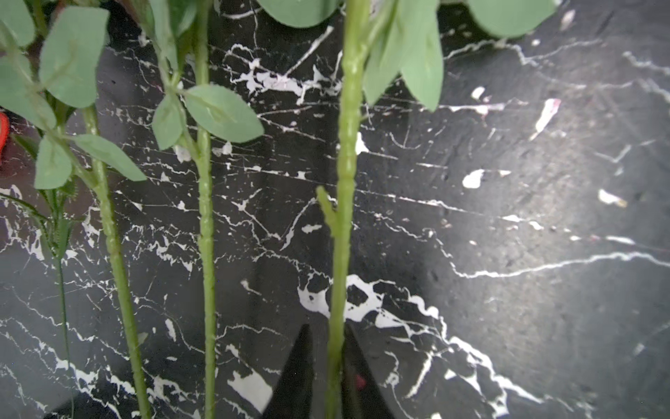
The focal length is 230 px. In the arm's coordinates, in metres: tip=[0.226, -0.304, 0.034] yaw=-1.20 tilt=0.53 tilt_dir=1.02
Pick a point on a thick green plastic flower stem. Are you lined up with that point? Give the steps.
Thick green plastic flower stem: at (101, 189)
Where the gripper would land: (343, 310)
Gap right in the image ≈ -0.117 m
Gap up in the image ≈ 0.056 m
Image right, in the arm's axes = (cos(yaw), sin(yaw)) = (cos(-1.20), sin(-1.20)) = (0.362, -0.932)
Image up, in the arm's axes = (-sin(yaw), cos(yaw)) = (0.932, 0.362)
Move = gap right × image right + gap up × image up = -0.117 × (0.362, -0.932) + 0.056 × (0.932, 0.362) = (0.010, 0.129) m
New position = tip + move = (0.226, -0.304) + (0.010, 0.129) = (0.236, -0.175) m
Length of the move = √(0.010² + 0.129²) = 0.129 m
Lined up (within 0.02 m)? 0.129 ≥ 0.02, so no
